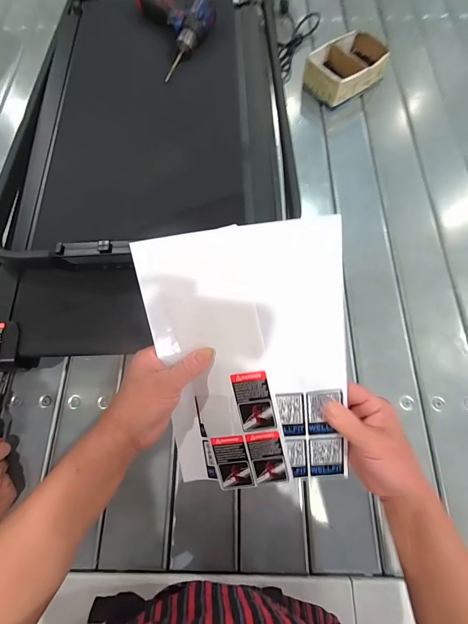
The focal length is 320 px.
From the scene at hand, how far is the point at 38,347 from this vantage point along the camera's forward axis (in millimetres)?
536

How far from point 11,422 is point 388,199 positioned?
83.1cm

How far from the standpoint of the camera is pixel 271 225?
265 mm

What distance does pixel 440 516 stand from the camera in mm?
267

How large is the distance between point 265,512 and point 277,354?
1.030ft

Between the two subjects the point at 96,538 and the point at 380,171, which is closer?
the point at 96,538

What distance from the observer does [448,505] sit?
46.7cm

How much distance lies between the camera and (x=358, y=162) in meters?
0.73

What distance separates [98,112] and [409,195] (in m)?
0.69

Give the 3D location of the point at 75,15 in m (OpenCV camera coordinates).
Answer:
(-0.425, -0.795, 0.849)

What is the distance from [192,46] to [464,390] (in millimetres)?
916

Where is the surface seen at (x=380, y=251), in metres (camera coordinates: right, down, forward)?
(0.292, -0.121, 0.632)

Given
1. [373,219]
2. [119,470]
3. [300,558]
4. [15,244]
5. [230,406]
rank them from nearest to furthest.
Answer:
[119,470]
[230,406]
[300,558]
[15,244]
[373,219]

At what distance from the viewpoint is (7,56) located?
91.1 centimetres

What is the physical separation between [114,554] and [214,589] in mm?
252

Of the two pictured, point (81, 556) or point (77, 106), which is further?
point (77, 106)

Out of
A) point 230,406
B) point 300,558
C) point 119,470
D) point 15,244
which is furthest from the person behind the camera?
point 15,244

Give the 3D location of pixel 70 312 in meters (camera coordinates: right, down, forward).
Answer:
(-0.302, 0.000, 0.587)

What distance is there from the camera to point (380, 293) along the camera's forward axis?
59.8 centimetres

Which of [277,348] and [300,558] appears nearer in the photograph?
[277,348]

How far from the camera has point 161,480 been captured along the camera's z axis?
0.48 metres

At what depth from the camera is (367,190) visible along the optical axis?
695mm

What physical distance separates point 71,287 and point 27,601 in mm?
471
